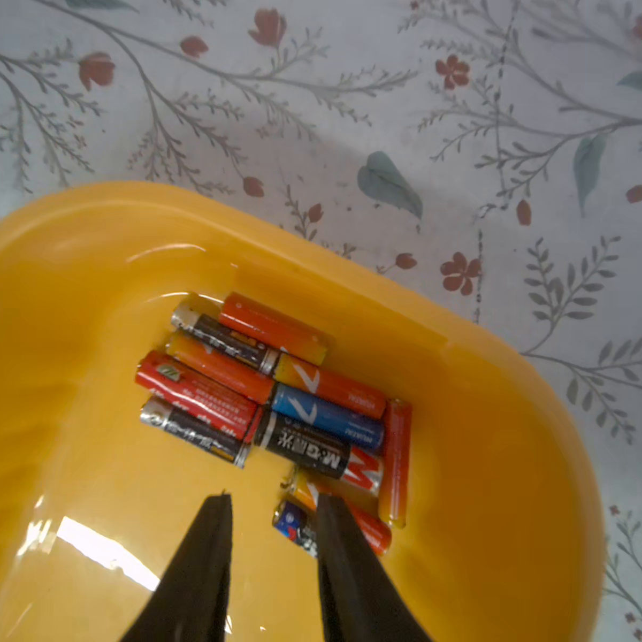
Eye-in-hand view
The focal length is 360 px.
what length is the red battery at x=214, y=404
No need to be exact. Spell it out.
Five centimetres.
